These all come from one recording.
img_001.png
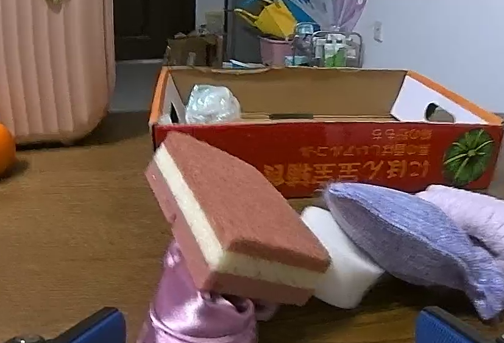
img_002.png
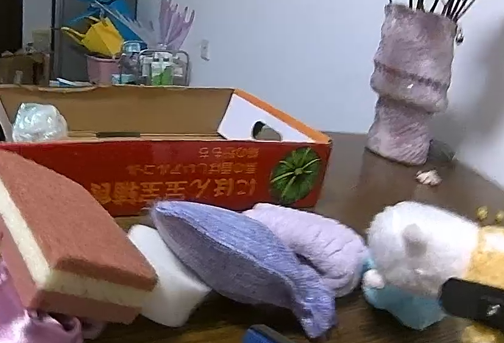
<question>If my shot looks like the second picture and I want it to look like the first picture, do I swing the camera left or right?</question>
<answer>left</answer>
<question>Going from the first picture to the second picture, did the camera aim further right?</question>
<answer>yes</answer>
